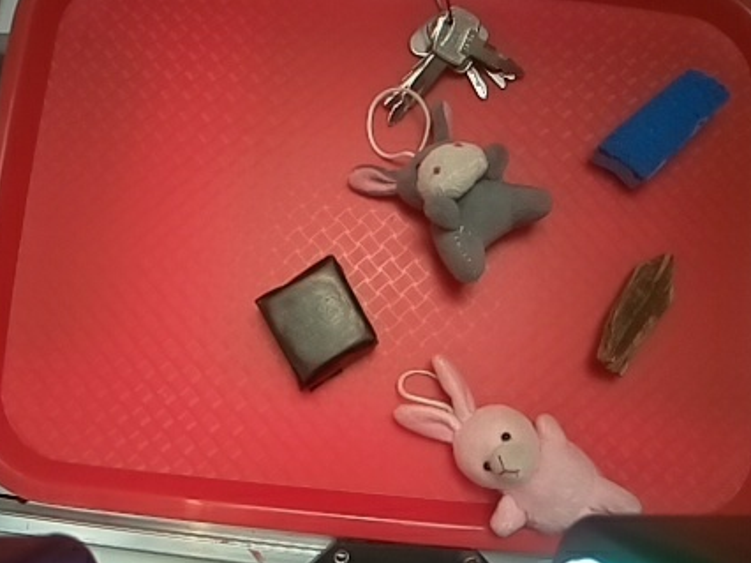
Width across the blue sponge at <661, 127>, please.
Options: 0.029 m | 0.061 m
0.029 m
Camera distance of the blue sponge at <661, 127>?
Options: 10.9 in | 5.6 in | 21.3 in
10.9 in
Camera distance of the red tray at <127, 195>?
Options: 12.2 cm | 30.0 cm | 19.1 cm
30.0 cm
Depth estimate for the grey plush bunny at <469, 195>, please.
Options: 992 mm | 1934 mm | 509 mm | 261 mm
261 mm
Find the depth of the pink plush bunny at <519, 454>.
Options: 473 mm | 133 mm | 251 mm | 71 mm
251 mm
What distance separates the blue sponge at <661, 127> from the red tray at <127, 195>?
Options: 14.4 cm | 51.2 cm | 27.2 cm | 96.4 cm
27.2 cm
